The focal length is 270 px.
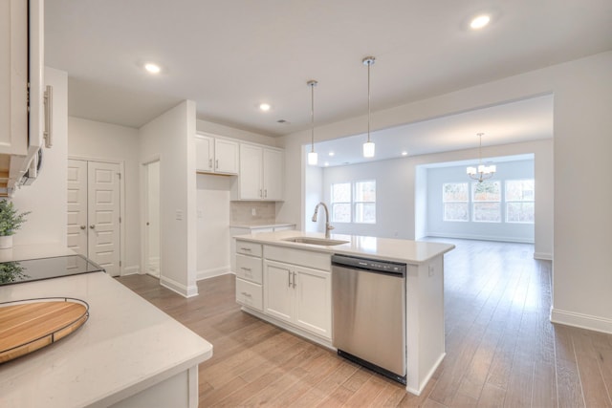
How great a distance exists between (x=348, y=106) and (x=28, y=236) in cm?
404

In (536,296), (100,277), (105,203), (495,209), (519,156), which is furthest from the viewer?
(495,209)

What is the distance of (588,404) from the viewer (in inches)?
67.7

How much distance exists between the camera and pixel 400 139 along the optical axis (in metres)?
6.25

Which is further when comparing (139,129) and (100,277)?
(139,129)

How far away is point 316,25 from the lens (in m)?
2.22

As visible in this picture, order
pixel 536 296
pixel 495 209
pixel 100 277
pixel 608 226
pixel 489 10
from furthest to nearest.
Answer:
1. pixel 495 209
2. pixel 536 296
3. pixel 608 226
4. pixel 489 10
5. pixel 100 277

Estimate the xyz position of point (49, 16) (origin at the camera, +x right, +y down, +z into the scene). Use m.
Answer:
(-1.94, -1.42, 2.07)

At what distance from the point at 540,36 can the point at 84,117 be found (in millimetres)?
5912

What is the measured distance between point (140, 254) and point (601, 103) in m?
6.66

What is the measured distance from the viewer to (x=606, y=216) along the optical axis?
8.66 ft

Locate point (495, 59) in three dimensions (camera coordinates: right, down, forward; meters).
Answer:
(1.88, -1.43, 2.72)

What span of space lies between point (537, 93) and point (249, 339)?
3937mm

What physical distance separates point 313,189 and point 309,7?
8260 mm

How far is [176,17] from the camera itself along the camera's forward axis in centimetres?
212

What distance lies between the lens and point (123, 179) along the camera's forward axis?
4.86 m

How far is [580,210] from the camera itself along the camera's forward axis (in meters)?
2.76

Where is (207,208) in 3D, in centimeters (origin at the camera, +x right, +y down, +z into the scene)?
(-171, 8, 478)

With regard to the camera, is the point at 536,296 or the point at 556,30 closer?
the point at 556,30

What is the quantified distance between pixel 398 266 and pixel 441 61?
2178 mm

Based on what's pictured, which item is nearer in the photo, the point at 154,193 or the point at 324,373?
the point at 324,373

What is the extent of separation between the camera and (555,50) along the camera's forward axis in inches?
101

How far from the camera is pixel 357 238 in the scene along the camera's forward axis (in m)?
2.90
